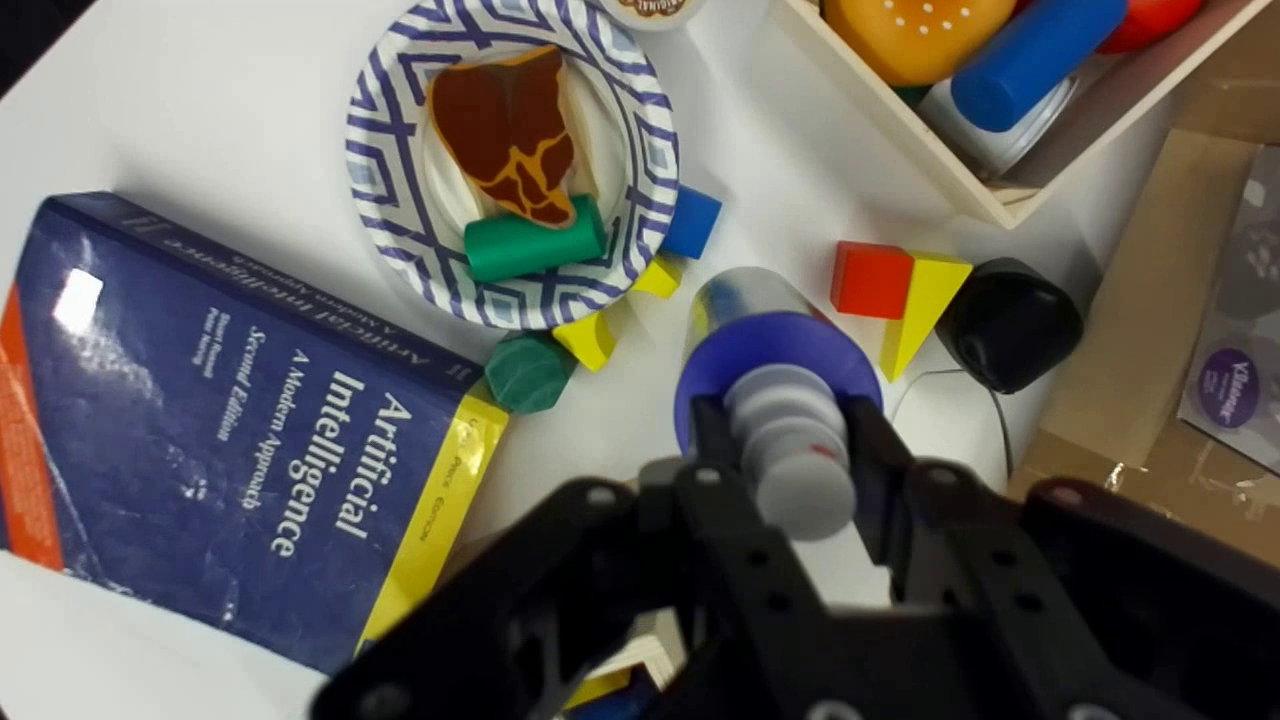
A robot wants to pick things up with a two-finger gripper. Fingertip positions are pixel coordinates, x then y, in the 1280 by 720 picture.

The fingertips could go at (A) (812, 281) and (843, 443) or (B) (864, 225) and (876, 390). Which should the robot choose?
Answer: B

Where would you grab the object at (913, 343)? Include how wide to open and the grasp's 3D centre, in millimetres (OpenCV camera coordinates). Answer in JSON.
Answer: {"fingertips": [[836, 329], [919, 223]], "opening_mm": 62, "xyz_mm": [110, -41, 350]}

